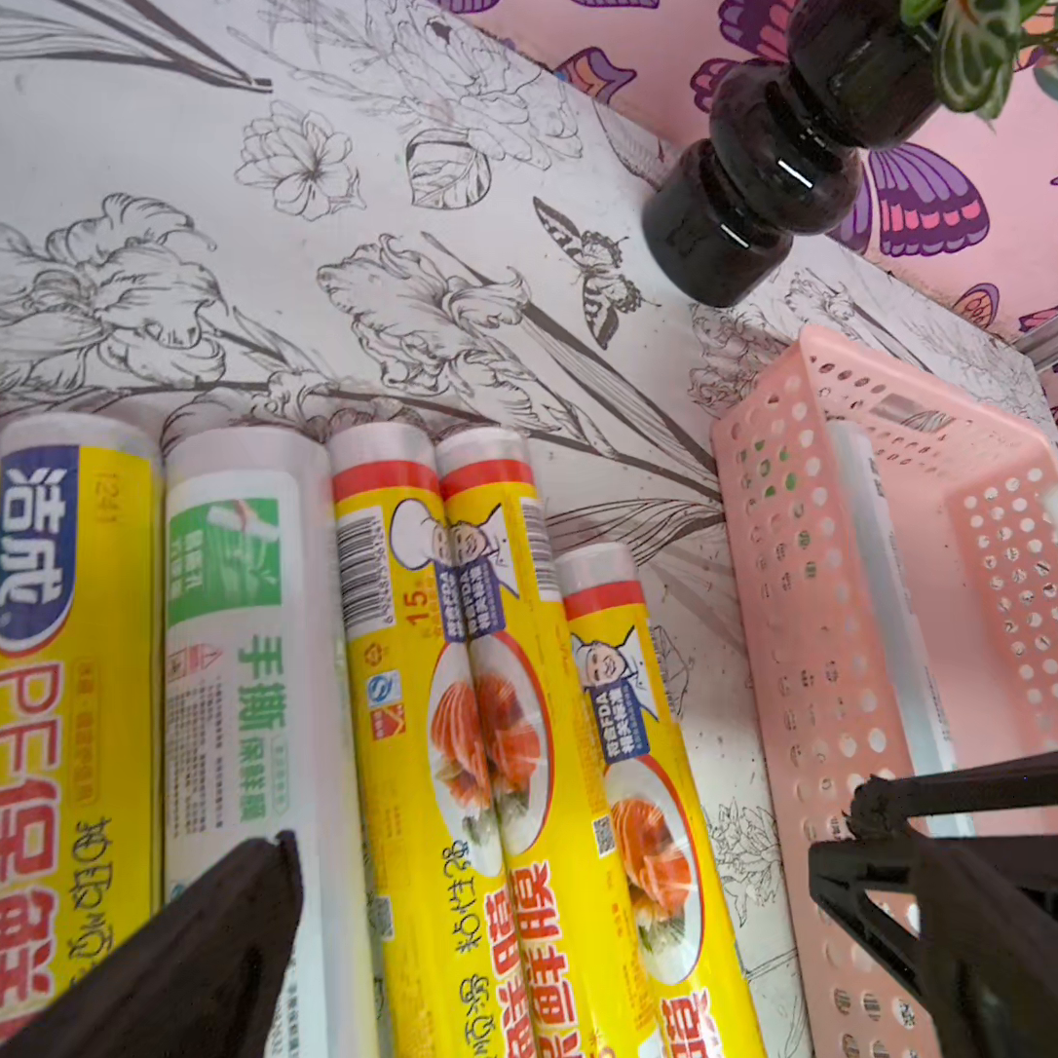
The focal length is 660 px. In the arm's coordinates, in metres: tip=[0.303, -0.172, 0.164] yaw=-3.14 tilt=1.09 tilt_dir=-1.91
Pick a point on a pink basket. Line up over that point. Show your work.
Pink basket: at (1038, 672)
Where the gripper would land: (367, 897)
Error right in the picture ≈ 0.398 m
Error up in the picture ≈ 0.120 m
Picture right, in the arm's axes = (cos(yaw), sin(yaw)) = (cos(-3.14), sin(-3.14)) = (-1.000, -0.002)
Picture up, in the arm's axes = (-sin(yaw), cos(yaw)) = (0.002, -1.000)
Move = error right × picture right + error up × picture up = 0.398 × (-1.000, -0.002) + 0.120 × (0.002, -1.000) = (-0.398, -0.121) m
New position = tip + move = (0.303, -0.172) + (-0.398, -0.121) = (-0.095, -0.293) m
Distance to move = √((-0.398)² + (-0.121)²) = 0.416 m
Lined up already (within 0.02 m)? 0.416 ≥ 0.02, so no
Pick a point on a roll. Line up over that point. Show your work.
Roll: at (258, 725)
Where the gripper would land: (367, 897)
Error right in the picture ≈ -0.040 m
Error up in the picture ≈ 0.037 m
Picture right, in the arm's axes = (cos(yaw), sin(yaw)) = (cos(-3.14), sin(-3.14)) = (-1.000, -0.002)
Picture up, in the arm's axes = (-sin(yaw), cos(yaw)) = (0.002, -1.000)
Move = error right × picture right + error up × picture up = -0.040 × (-1.000, -0.002) + 0.037 × (0.002, -1.000) = (0.040, -0.037) m
New position = tip + move = (0.303, -0.172) + (0.040, -0.037) = (0.343, -0.209) m
Distance to move = √(0.040² + (-0.037)²) = 0.054 m
Lined up already (within 0.02 m)? 0.054 ≥ 0.02, so no
